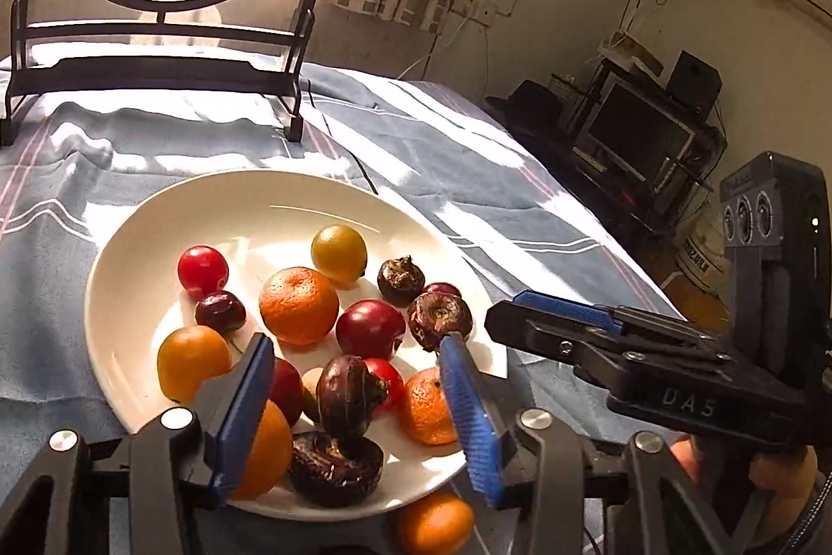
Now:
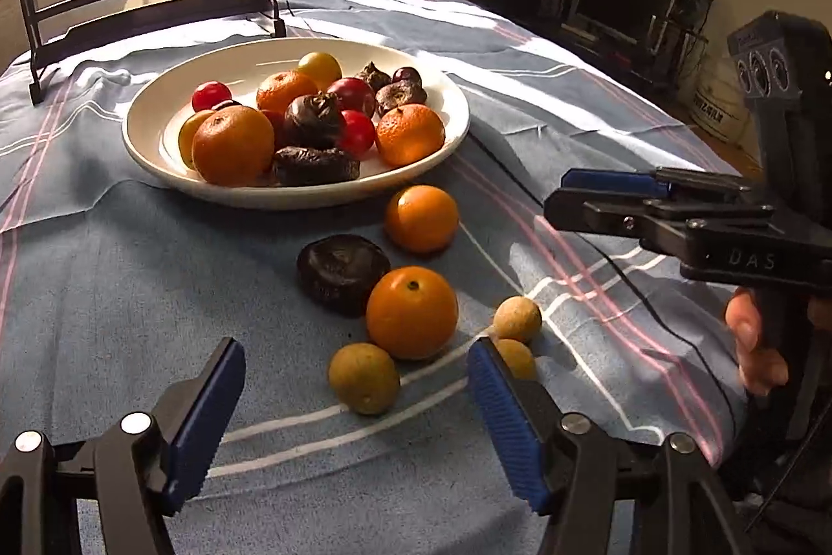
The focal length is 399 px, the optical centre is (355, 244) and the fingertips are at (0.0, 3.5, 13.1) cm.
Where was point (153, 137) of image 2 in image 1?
[127, 300]
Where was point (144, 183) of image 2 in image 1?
[108, 409]
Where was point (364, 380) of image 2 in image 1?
out of view
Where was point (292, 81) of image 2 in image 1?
[311, 295]
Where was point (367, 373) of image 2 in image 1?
out of view
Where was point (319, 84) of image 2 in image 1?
[340, 288]
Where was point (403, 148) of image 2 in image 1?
[432, 434]
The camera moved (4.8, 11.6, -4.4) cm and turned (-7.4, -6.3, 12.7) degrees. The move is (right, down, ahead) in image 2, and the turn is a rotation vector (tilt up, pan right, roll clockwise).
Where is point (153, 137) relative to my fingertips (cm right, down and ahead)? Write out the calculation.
In image 1: (127, 300)
Lens distortion: too large to triangulate
Depth by eye ≈ 25.2 cm
Right of the camera ≈ -14.5 cm
Down from the camera ≈ -7.7 cm
Offset = (right, down, depth) - fingertips = (-14.5, -7.7, 25.2) - (0.0, 3.5, 13.1) = (-14.5, -11.2, 12.1) cm
Between the fingers? no
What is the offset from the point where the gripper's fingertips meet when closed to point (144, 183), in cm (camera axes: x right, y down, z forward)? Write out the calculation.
In image 1: (108, 409)
Lens distortion: too large to triangulate
Depth by eye ≈ 22.2 cm
Right of the camera ≈ -13.2 cm
Down from the camera ≈ -3.8 cm
Offset = (right, down, depth) - fingertips = (-13.2, -3.8, 22.2) - (0.0, 3.5, 13.1) = (-13.2, -7.3, 9.1) cm
Between the fingers? no
